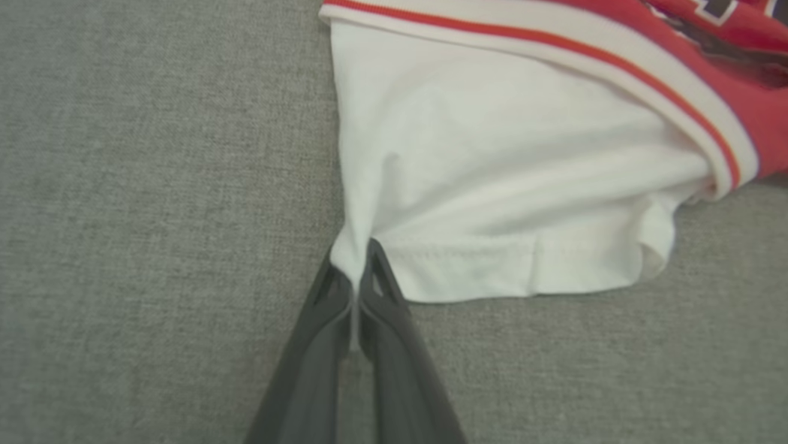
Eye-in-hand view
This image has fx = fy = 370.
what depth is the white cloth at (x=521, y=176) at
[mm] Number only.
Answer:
105
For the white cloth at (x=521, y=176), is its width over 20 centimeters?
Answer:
no
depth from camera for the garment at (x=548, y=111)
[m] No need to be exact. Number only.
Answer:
0.11
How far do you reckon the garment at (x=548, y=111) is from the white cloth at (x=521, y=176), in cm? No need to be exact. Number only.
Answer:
2
